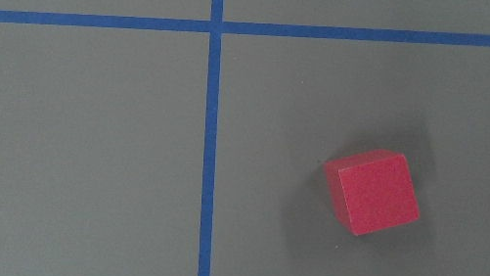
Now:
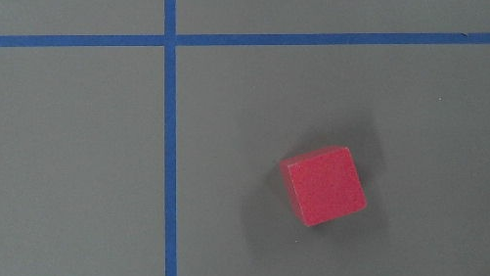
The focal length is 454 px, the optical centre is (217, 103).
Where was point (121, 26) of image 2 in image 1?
[165, 10]
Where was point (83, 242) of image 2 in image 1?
[114, 233]
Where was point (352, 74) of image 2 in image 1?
[408, 75]
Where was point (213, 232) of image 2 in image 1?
[250, 232]
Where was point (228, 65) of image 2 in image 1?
[276, 57]
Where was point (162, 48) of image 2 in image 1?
[208, 35]
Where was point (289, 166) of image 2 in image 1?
[339, 171]
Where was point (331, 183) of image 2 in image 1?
[383, 191]
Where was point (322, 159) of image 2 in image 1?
[375, 165]
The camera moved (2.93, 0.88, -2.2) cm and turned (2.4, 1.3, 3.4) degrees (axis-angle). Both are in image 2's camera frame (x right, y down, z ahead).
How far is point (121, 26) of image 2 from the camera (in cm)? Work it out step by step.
Match in image 1: (165, 10)
Lens distortion: small
Corrected for the turn = (165, 10) rotated by (-2.4, -1.3, -3.4) degrees = (150, 33)
Shift in x = 150 - 121 = 29 px
Pixels from centre = 150 - 217 = -67 px
Depth = (focal length * move right - pixels from centre * move ahead) / shift = (454 * 2.93 - (-67) * (-2.2)) / 29 = (1330.22 - 147.4) / 29 = 1182.82 / 29 = 40.8 cm
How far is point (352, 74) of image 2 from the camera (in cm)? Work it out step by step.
Match in image 1: (408, 75)
Lens distortion: small
Corrected for the turn = (408, 75) rotated by (-2.4, -1.3, -3.4) degrees = (394, 83)
Shift in x = 394 - 352 = 42 px
Pixels from centre = 394 - 217 = 177 px
Depth = (focal length * move right - pixels from centre * move ahead) / shift = (454 * 2.93 - 177 * (-2.2)) / 42 = (1330.22 - (-389.4)) / 42 = 1719.62 / 42 = 40.9 cm
